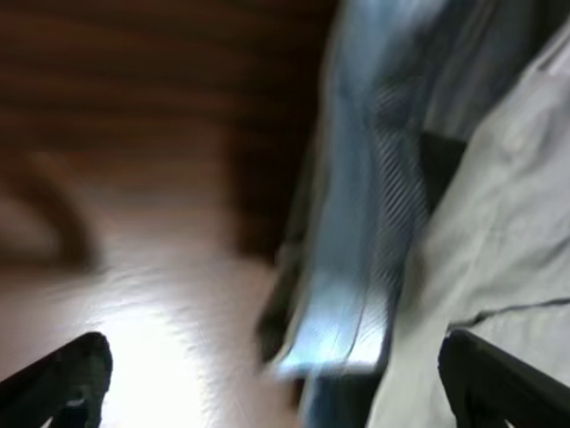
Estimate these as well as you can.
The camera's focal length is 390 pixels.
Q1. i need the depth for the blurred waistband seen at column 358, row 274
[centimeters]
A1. 12.0 centimeters

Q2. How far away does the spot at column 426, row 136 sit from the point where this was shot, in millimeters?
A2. 124 millimeters

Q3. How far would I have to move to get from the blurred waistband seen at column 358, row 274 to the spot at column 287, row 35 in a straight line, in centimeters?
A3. 7.8 centimeters

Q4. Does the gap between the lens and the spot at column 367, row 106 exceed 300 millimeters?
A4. no

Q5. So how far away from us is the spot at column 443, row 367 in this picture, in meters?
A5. 0.096 meters

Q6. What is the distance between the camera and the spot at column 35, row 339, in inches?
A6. 4.3 inches

